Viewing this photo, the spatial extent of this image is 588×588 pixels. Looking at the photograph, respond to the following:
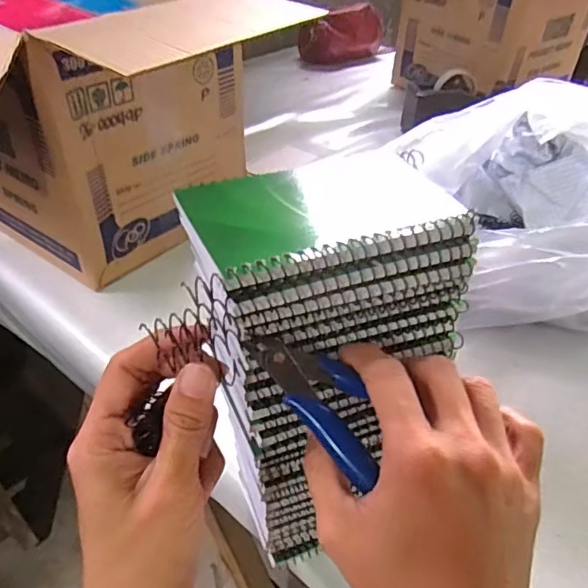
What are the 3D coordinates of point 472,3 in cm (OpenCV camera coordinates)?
(33.4, -54.3, 101.0)

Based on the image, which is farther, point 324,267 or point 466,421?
point 324,267

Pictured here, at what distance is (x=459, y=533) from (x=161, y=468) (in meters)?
0.117

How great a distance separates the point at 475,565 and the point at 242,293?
5.23 inches

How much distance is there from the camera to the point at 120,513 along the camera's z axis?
21.0 cm

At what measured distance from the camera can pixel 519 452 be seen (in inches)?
8.99

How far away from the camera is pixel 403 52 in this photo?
1.172m

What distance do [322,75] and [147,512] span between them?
123.5cm

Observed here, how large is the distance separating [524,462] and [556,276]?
0.314 m

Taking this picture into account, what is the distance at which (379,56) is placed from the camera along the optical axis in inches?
54.96

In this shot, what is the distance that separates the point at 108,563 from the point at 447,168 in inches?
19.70

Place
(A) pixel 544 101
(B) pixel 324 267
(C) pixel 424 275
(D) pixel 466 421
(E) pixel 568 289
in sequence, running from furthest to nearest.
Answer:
(A) pixel 544 101
(E) pixel 568 289
(C) pixel 424 275
(B) pixel 324 267
(D) pixel 466 421

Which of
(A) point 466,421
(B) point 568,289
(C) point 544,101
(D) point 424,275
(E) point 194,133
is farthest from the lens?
(E) point 194,133

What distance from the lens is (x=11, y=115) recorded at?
552 mm

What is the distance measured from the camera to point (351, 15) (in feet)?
4.311

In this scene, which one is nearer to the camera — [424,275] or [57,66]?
[424,275]

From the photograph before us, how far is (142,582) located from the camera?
0.678 feet

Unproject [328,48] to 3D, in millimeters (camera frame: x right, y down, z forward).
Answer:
(82, -583, 1281)

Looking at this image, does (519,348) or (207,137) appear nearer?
(519,348)

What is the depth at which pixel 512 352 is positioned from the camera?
0.589m

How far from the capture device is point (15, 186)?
63.0cm

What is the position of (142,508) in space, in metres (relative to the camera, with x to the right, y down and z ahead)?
(-0.059, 0.084, 0.210)

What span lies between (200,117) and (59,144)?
184mm
